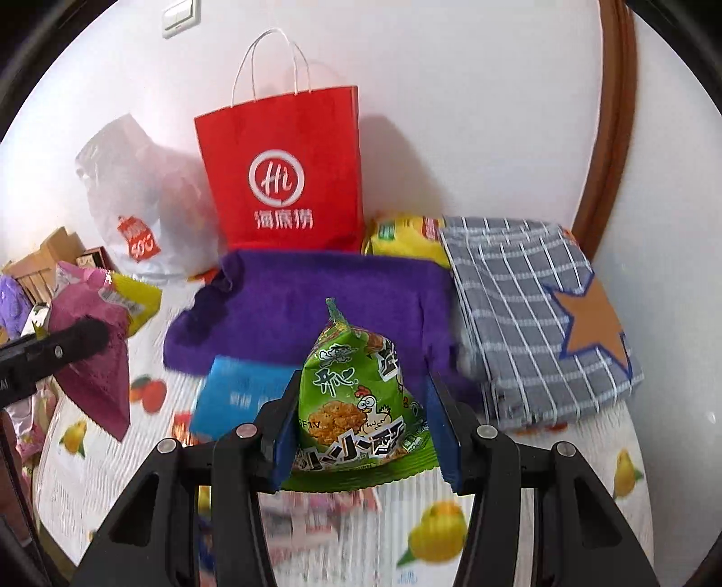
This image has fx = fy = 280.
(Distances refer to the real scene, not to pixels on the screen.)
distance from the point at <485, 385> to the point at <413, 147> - 0.384m.
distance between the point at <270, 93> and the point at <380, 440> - 0.502m.
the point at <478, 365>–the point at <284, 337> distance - 0.233m.
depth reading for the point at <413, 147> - 0.412m.
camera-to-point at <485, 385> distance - 0.274m.
